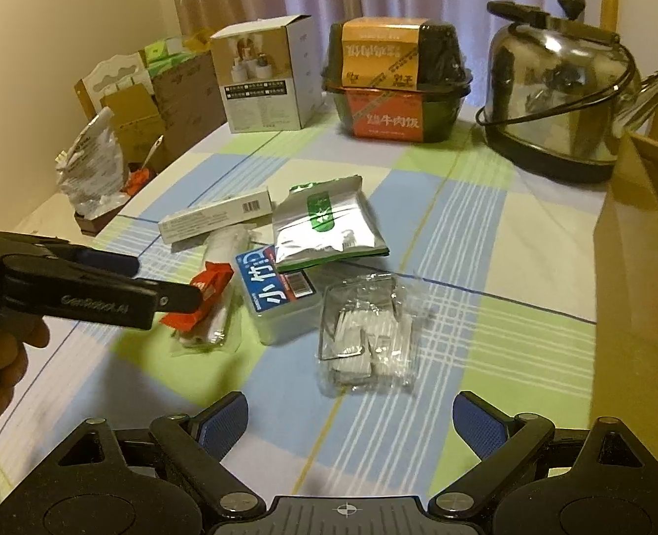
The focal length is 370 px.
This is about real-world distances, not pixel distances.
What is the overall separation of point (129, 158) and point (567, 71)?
4.297ft

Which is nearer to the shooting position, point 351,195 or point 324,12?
point 351,195

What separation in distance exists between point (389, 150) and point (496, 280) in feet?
0.863

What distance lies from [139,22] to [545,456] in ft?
7.260

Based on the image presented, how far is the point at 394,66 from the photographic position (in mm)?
412

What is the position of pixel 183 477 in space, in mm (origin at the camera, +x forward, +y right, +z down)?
(63, -31, 43)

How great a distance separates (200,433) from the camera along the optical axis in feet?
0.290

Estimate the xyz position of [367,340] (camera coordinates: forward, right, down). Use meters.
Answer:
(0.259, 0.027, 0.052)

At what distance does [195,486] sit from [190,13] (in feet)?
6.994

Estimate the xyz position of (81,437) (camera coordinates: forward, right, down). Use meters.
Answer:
(0.067, -0.061, 0.039)

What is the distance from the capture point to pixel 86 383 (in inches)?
10.59

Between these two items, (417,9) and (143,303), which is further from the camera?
(417,9)

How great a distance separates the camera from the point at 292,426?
0.228 meters

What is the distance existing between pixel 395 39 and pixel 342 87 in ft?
0.329

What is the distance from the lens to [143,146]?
3.691ft

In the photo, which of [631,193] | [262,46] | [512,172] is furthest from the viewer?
[262,46]

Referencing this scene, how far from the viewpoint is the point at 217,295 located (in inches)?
11.57

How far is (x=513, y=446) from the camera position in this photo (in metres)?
0.069

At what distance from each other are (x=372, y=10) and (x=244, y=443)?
5.051 ft

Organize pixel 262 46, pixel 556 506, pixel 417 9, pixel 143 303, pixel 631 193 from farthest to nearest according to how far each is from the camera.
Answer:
pixel 417 9 → pixel 262 46 → pixel 631 193 → pixel 143 303 → pixel 556 506

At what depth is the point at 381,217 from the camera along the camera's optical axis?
1.250 ft

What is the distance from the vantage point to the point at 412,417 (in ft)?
0.727

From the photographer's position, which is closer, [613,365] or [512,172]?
[613,365]
